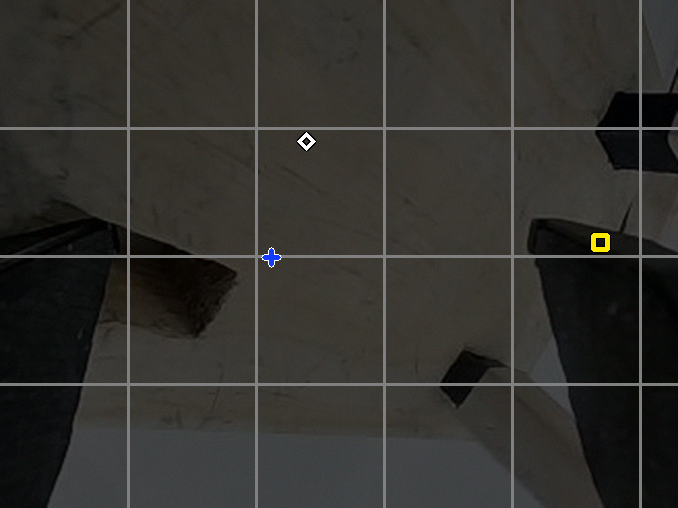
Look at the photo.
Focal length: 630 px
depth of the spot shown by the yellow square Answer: 3.2 inches
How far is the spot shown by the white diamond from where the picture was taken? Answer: 4.3 inches
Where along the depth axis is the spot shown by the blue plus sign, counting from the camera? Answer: 4.6 inches
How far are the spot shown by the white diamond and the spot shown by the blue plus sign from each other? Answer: 0.9 inches
